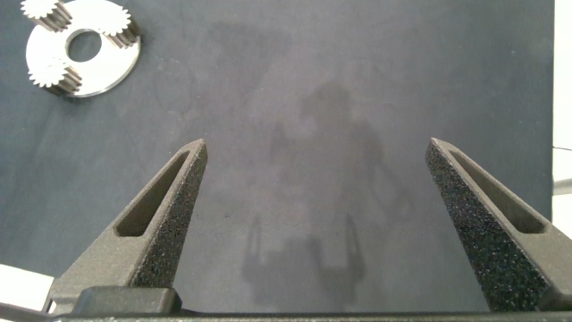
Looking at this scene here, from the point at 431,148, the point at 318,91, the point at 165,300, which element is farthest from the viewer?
the point at 318,91

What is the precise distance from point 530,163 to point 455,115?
101mm

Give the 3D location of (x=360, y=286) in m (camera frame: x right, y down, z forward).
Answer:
(0.076, 0.136, 0.313)

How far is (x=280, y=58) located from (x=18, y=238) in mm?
370

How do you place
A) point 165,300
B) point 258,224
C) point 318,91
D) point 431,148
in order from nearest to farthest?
point 165,300 < point 431,148 < point 258,224 < point 318,91

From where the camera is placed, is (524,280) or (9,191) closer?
(524,280)

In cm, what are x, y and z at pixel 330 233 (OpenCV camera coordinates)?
(4.5, 8.0, 32.5)

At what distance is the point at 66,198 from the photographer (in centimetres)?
33.6

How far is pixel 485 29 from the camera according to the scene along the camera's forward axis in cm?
38.0

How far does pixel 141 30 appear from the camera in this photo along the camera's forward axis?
1.252ft

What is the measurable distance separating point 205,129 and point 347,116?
0.173m

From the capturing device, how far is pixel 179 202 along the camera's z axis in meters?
0.096

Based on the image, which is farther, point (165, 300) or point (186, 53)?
point (186, 53)

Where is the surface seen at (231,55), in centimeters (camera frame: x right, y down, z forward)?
(-7.6, -13.6, 37.2)

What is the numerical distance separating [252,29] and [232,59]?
4.9cm

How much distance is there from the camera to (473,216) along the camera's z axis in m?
0.093

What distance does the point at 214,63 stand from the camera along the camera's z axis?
37.0 centimetres

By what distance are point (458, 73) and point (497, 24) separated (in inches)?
3.74

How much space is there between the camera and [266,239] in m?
0.324

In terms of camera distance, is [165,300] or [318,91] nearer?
[165,300]

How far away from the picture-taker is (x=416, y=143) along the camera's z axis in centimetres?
34.7

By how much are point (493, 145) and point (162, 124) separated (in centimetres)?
40.2

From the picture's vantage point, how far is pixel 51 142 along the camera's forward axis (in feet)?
1.148
